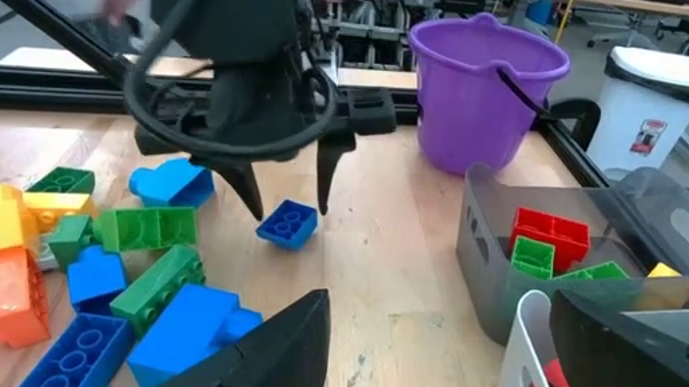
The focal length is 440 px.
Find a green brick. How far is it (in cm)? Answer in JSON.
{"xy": [140, 303], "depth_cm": 27.3}
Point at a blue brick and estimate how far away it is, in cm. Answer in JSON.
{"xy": [203, 320], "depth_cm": 26.6}
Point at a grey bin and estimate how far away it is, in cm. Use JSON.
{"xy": [650, 224], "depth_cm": 39.7}
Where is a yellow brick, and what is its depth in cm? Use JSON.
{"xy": [48, 204], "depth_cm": 32.7}
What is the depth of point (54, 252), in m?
0.304
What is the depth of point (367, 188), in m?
0.449
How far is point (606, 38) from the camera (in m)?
3.834
